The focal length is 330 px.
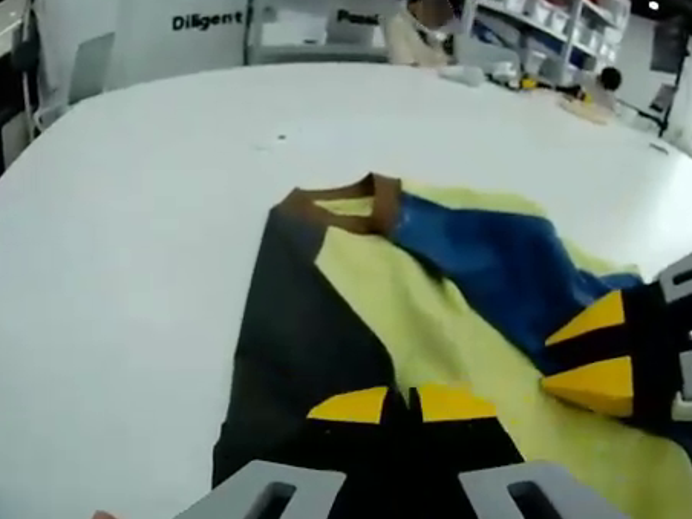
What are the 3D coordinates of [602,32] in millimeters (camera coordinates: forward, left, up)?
(2629, -3426, 3205)

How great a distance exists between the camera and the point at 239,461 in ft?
0.313

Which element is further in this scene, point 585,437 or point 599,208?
point 599,208

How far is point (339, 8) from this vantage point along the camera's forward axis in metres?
1.984

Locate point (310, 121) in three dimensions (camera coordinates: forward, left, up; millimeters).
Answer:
(382, 50, 170)

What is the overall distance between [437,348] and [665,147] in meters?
1.495

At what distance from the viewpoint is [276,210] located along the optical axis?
218 millimetres

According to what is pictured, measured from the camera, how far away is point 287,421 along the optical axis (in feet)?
0.363

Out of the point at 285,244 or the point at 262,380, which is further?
the point at 285,244

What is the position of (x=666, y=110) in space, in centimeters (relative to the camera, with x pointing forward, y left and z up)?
(106.8, -188.1, 89.1)

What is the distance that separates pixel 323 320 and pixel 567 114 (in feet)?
3.174

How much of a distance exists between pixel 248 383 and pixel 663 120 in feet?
7.614

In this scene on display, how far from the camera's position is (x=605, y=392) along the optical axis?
9.5cm

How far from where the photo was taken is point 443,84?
0.690 m

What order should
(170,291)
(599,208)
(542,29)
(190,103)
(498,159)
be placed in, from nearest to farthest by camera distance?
(170,291), (599,208), (498,159), (190,103), (542,29)

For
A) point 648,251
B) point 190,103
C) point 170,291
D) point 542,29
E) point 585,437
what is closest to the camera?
point 585,437

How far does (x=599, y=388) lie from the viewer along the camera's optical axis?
9.9 centimetres

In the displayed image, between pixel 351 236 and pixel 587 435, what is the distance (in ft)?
0.569

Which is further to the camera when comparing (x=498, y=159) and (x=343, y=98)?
(x=343, y=98)

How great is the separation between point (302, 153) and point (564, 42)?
3.809 metres

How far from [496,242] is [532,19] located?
3.189 meters

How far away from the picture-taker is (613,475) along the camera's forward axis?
0.081 m

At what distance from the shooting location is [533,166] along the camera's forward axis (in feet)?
1.123
